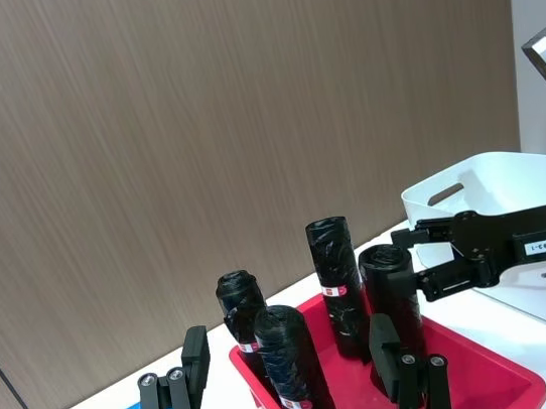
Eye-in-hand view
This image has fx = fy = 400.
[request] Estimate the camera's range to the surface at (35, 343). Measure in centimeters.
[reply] 48.4 centimetres, roughly.
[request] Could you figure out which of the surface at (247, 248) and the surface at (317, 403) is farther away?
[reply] The surface at (247, 248) is the more distant one.
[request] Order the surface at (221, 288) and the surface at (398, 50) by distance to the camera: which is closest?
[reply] The surface at (221, 288) sits closer.
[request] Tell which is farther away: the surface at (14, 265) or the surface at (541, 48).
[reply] I'd go with the surface at (14, 265).
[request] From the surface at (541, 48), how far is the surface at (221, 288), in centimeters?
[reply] 31.2 centimetres or so.
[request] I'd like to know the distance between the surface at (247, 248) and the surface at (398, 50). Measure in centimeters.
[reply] 41.2 centimetres
